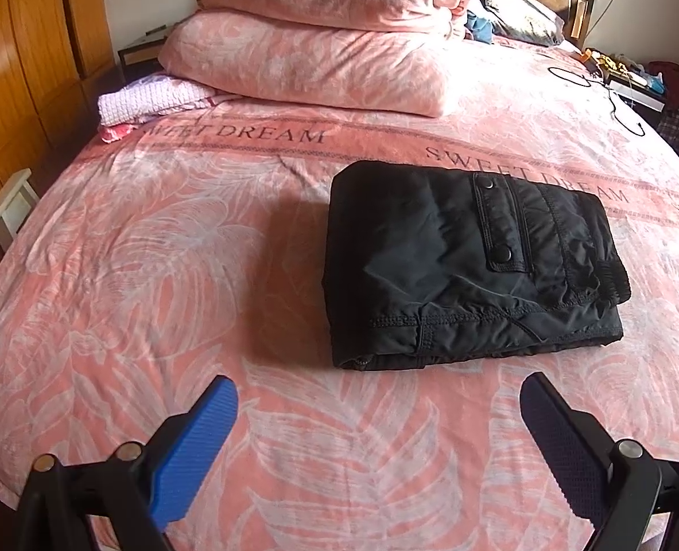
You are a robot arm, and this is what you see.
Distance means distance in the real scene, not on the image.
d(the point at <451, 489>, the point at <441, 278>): 0.19 meters.
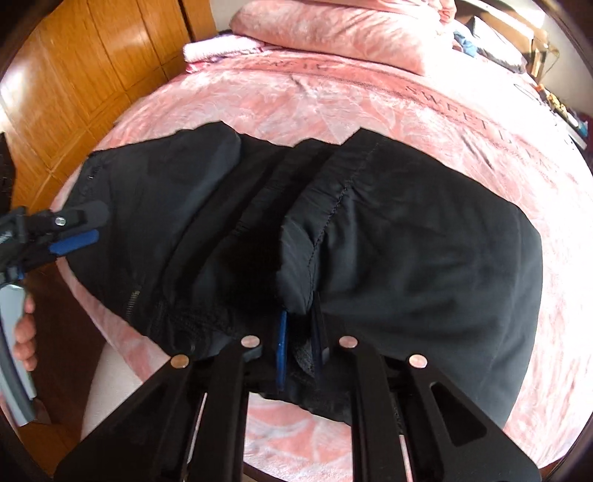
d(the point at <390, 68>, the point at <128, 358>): 0.71 meters.
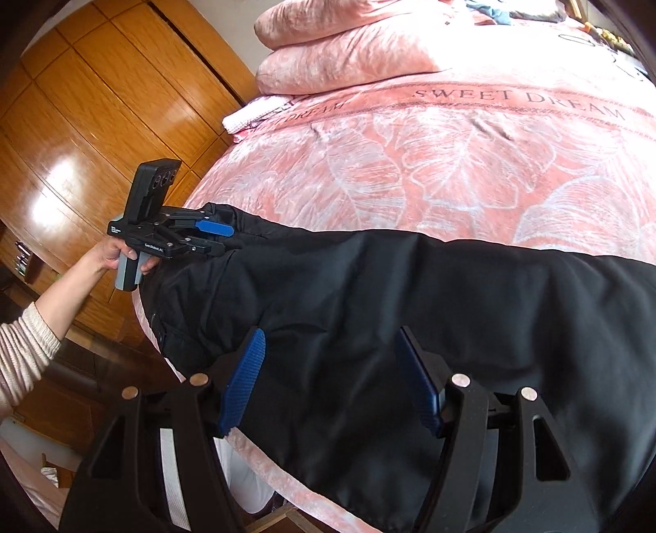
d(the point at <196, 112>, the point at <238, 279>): 2.05 meters.
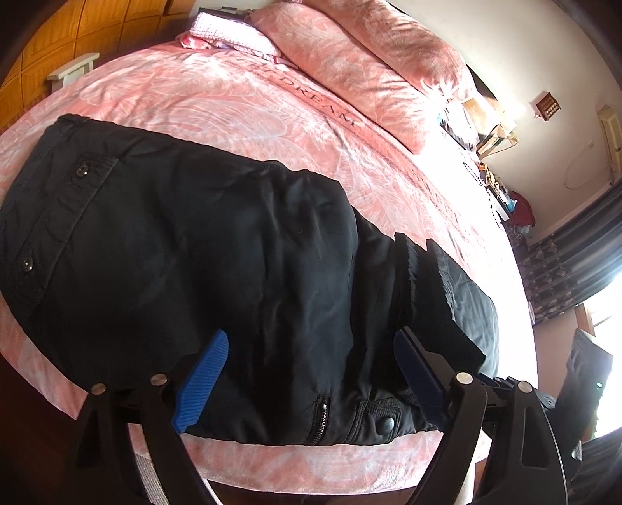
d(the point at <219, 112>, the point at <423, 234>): 0.38 meters.
